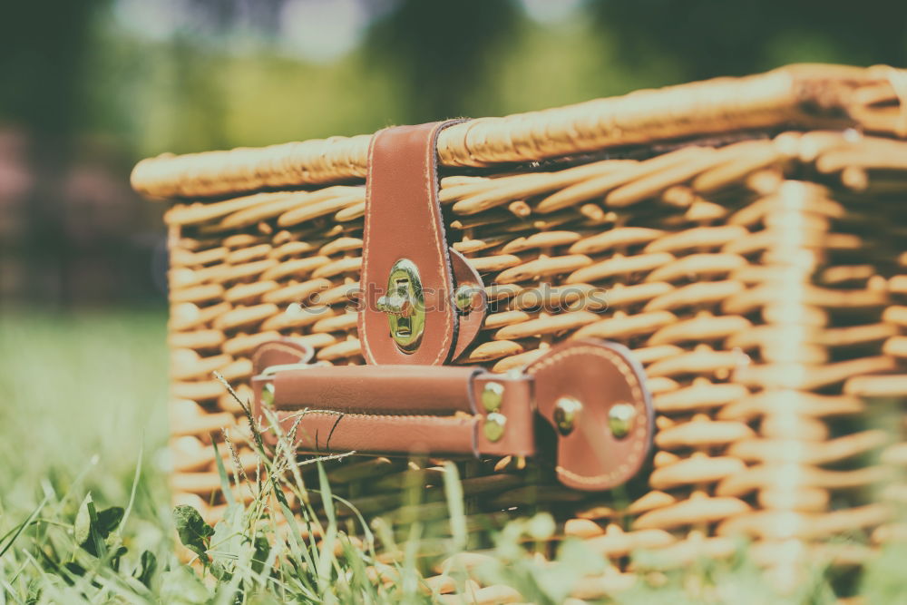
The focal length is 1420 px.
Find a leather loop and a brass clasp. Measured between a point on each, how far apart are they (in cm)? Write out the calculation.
Leather loop: pixel (478, 411), depth ≈ 48.3 cm
Brass clasp: pixel (404, 306), depth ≈ 51.7 cm
Difference across the image ≈ 4.4 cm
Depth difference = 51.7 - 48.3 = 3.4 cm
Distance = √(difference across the image² + depth difference²) = √(4.4² + 3.4²) = 5.6 cm
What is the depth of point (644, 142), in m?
0.46
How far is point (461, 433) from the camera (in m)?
0.48
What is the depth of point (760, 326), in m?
0.44
